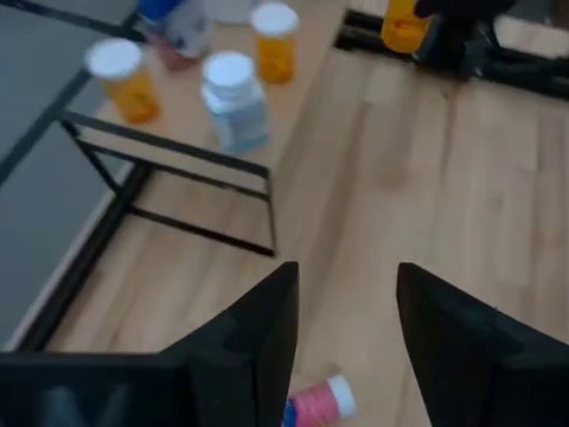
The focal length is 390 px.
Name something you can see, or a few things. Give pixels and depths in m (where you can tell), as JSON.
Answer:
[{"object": "clear bottle", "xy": [234, 101]}, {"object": "pink bottle", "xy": [323, 402], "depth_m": 0.373}]

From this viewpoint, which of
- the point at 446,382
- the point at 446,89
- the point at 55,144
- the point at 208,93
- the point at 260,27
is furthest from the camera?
the point at 55,144

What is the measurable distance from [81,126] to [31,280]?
122.3 cm

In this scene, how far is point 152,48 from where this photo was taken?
0.42 m

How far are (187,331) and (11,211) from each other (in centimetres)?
139.1

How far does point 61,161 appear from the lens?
160.2cm

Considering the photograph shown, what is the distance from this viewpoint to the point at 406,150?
0.56 m

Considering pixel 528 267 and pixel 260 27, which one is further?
pixel 528 267

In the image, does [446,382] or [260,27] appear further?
[260,27]

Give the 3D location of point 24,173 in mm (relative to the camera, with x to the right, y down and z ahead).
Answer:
(-1006, -154, 1578)

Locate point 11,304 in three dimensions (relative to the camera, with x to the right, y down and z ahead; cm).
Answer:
(-89.3, 29.9, 133.3)

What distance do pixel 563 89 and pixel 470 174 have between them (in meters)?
0.25

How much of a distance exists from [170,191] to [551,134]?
587mm

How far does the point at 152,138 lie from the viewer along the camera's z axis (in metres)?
0.35

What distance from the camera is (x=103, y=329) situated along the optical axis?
449mm

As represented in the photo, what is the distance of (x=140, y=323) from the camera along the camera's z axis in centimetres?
45.1

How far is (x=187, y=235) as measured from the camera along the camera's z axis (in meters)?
0.50

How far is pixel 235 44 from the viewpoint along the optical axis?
0.45 meters
